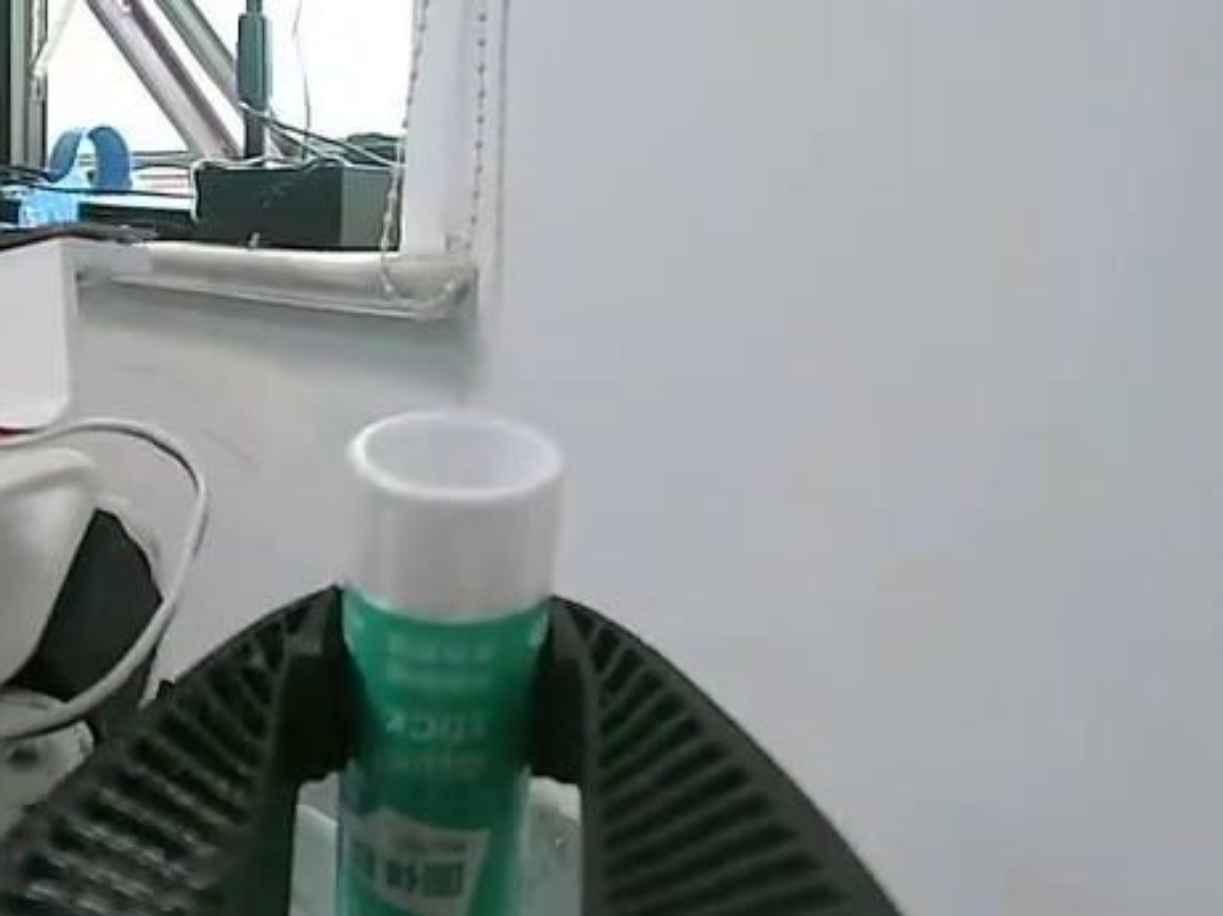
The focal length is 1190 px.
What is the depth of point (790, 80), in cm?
45.8
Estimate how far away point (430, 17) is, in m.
0.595
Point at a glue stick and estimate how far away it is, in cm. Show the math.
Position in the image: (443, 702)
Opposite edges: (359, 711), (531, 718)
Apparent size = sqrt((531 - 359)^2 + (718 - 711)^2) = 172 px
Real size: about 1.7 cm
Depth = focal length * real size / apparent size = 1190 * 1.7 / 172 = 11.8 cm
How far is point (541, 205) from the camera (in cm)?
55.1
